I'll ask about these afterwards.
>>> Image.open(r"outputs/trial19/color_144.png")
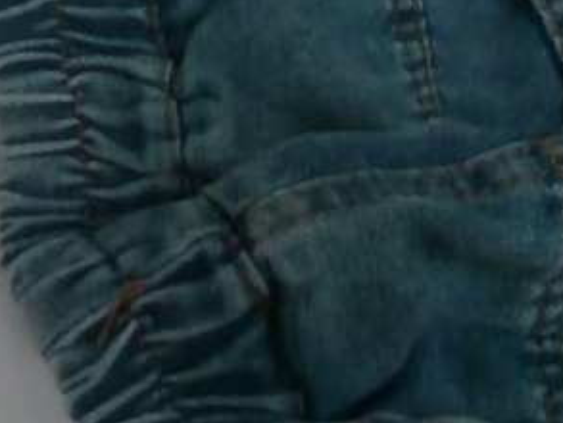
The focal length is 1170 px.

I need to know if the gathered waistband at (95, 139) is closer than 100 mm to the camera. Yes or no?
no

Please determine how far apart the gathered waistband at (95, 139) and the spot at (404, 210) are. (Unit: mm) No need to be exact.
approx 72 mm

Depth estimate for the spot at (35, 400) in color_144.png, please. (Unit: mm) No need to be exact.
The depth is 257 mm.

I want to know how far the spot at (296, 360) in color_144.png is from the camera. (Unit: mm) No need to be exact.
About 253 mm.

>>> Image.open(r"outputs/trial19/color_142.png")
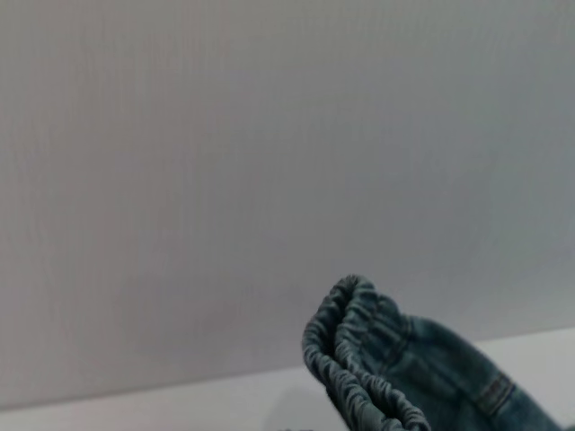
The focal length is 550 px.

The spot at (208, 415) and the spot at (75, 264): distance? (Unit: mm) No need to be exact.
My estimate is 148 mm.

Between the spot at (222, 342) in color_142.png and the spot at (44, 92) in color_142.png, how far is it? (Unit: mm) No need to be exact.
I get 211 mm.

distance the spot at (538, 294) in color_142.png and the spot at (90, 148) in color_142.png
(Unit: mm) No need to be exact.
About 370 mm apart.

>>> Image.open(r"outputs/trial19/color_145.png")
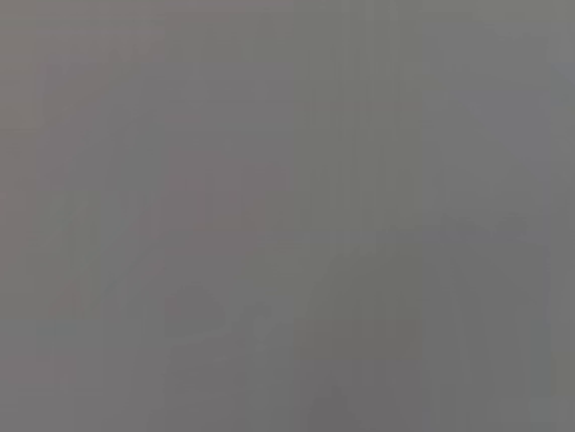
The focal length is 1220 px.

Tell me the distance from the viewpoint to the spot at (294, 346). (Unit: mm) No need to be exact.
The spot at (294, 346) sits about 403 mm away.

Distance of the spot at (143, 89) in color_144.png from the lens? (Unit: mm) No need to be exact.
Its depth is about 273 mm.

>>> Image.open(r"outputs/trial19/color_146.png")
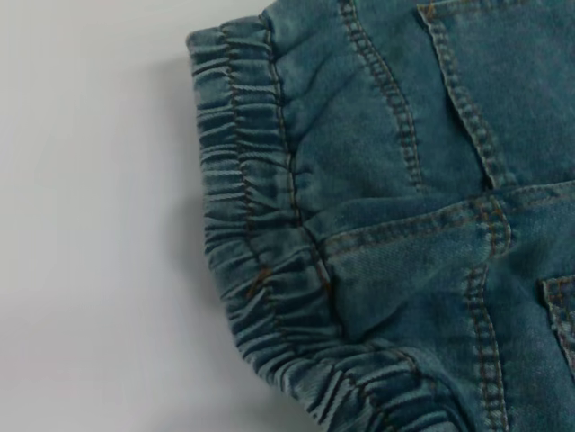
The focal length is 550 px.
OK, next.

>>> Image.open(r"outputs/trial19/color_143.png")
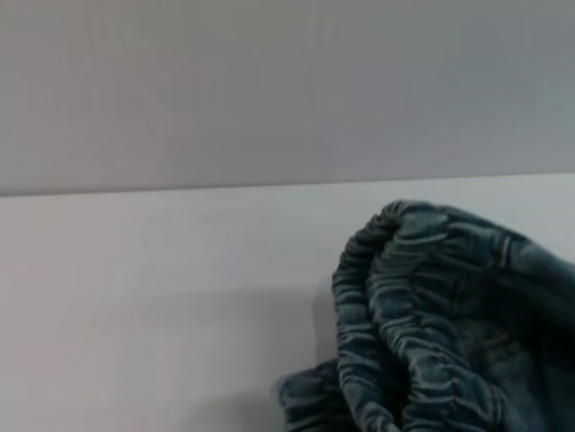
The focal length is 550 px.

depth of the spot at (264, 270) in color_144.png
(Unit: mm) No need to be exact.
Maybe 257 mm.

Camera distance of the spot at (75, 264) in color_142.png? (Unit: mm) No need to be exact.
Maybe 331 mm.

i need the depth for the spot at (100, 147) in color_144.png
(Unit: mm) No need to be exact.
Depth: 268 mm.

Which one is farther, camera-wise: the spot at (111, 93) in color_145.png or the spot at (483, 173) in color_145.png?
The spot at (483, 173) in color_145.png is more distant.

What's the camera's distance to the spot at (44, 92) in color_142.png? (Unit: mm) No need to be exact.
It's 271 mm away.

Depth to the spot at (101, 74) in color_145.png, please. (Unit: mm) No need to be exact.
The spot at (101, 74) in color_145.png sits about 350 mm away.

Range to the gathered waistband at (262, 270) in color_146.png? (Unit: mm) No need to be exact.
I'd say 245 mm.

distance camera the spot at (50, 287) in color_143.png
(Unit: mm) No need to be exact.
281 mm from the camera.

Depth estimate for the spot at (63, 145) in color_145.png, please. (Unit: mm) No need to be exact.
Approximately 350 mm.

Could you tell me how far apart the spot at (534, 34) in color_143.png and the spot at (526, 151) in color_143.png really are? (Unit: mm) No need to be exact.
About 78 mm apart.

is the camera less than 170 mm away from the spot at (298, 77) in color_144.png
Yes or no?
no

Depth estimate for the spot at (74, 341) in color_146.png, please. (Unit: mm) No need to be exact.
239 mm, roughly.

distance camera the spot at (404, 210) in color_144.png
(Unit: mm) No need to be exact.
264 mm from the camera.

